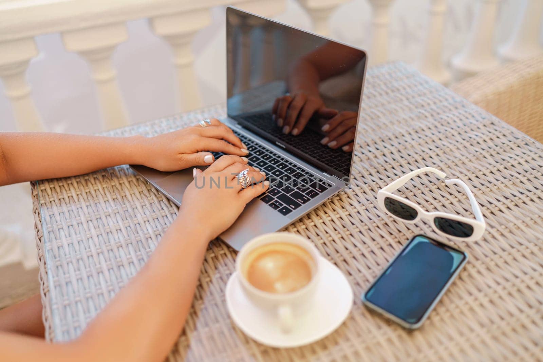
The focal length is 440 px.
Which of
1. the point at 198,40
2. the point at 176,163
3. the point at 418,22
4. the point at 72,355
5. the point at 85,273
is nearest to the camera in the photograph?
the point at 72,355

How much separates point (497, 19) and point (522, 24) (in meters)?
0.55

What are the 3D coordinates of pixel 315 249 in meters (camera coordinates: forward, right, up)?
(0.51, 0.05, -0.08)

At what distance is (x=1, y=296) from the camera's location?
1117 millimetres

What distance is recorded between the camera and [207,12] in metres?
1.13

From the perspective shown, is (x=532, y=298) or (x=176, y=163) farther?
(x=176, y=163)

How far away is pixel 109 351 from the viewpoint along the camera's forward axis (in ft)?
1.51

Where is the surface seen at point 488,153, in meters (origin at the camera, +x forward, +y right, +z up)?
(0.78, 0.39, 0.05)

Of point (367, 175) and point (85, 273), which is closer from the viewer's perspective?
point (85, 273)

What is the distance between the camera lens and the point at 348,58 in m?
0.63

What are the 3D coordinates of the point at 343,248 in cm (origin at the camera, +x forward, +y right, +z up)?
(61, 10, -9)

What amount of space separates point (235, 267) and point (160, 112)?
1.15 metres

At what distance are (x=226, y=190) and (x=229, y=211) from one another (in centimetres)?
4

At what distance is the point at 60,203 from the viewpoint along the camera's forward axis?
70 cm

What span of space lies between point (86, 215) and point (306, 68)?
42cm

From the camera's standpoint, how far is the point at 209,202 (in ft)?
2.07

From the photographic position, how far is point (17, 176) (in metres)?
0.72

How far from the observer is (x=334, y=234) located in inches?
24.9

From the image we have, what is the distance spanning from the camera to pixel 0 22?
913 mm

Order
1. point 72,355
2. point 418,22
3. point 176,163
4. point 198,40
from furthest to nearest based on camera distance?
point 418,22 > point 198,40 > point 176,163 > point 72,355

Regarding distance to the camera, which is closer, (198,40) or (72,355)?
(72,355)

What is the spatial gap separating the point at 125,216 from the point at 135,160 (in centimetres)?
12
